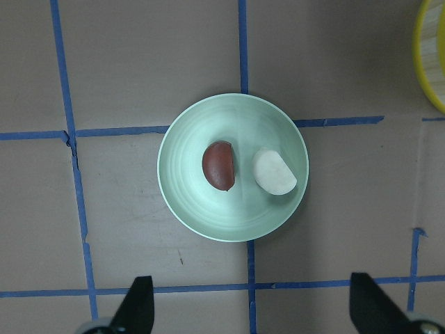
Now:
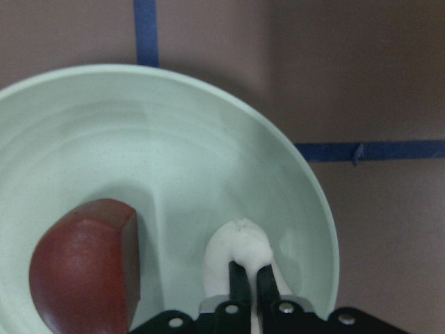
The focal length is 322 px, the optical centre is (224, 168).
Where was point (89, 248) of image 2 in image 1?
[222, 150]
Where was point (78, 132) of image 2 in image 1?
[212, 116]
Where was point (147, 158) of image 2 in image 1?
[235, 125]
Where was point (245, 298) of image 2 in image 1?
on the gripper
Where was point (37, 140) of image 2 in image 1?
[199, 119]
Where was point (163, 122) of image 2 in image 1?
[241, 111]
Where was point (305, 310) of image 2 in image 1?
on the gripper
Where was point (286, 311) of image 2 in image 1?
on the gripper
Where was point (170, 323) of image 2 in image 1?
on the gripper
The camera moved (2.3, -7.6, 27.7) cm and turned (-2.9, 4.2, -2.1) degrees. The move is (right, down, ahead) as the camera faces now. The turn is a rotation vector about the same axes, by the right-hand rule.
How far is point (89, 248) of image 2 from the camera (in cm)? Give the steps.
Match in image 1: (222, 150)
Lens distortion: small
Corrected for the turn = (222, 150) rotated by (2.9, -4.2, 2.1) degrees = (199, 133)
Disparity in y = 133 - 248 = -115 px
Pixels from centre = 133 - 168 = -35 px
Depth = (focal length * move down - pixels from centre * move ahead) / disparity = (322 * (-7.6) - (-35) * 27.7) / (-115) = (-2447.2 - (-969.5)) / (-115) = -1477.7 / (-115) = 12.8 cm
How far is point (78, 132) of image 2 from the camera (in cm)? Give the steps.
Match in image 1: (212, 116)
Lens distortion: small
Corrected for the turn = (212, 116) rotated by (2.9, -4.2, 2.1) degrees = (190, 98)
Disparity in x = 190 - 78 = 112 px
Pixels from centre = 190 - 224 = -34 px
Depth = (focal length * move right - pixels from centre * move ahead) / disparity = (322 * 2.3 - (-34) * 27.7) / 112 = (740.6 - (-941.8)) / 112 = 1682.4 / 112 = 15.0 cm
